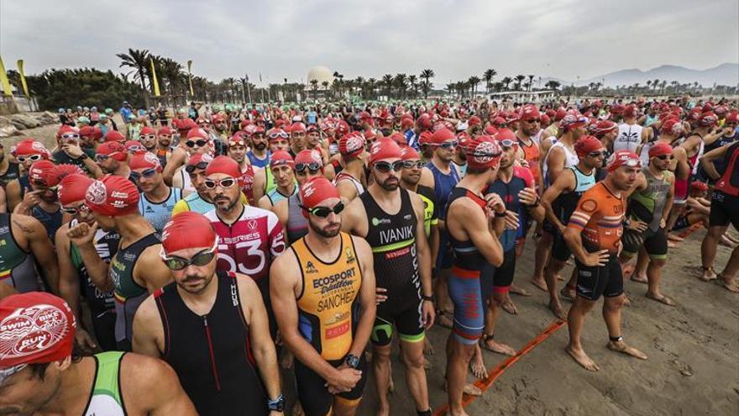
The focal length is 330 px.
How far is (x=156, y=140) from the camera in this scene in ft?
27.1

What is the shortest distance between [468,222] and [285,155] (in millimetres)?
2569

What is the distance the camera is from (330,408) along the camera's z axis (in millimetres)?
2707

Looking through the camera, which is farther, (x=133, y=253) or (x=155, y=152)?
(x=155, y=152)

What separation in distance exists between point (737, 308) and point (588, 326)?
2565 millimetres

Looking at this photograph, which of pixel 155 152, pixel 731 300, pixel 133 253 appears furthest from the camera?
pixel 155 152

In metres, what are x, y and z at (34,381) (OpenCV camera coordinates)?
(-1.40, 0.73, 1.37)

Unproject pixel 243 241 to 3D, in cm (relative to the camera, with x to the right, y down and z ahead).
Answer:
(-116, 31, 300)

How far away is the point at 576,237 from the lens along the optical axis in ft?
12.2

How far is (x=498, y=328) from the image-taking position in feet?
15.5

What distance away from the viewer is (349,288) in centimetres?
256

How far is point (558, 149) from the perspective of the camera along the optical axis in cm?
551

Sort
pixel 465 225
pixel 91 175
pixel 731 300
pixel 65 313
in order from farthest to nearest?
pixel 91 175 → pixel 731 300 → pixel 465 225 → pixel 65 313

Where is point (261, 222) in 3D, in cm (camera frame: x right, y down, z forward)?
(-103, 14, 310)

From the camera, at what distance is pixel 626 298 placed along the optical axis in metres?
5.28

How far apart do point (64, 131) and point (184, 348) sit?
7.14 meters

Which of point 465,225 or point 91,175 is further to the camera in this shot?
point 91,175

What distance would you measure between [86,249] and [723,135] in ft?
39.5

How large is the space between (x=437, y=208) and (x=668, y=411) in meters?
3.25

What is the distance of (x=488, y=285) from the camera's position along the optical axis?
131 inches

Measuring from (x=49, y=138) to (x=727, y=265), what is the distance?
107 feet

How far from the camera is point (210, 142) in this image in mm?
6270

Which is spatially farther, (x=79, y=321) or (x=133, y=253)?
(x=79, y=321)
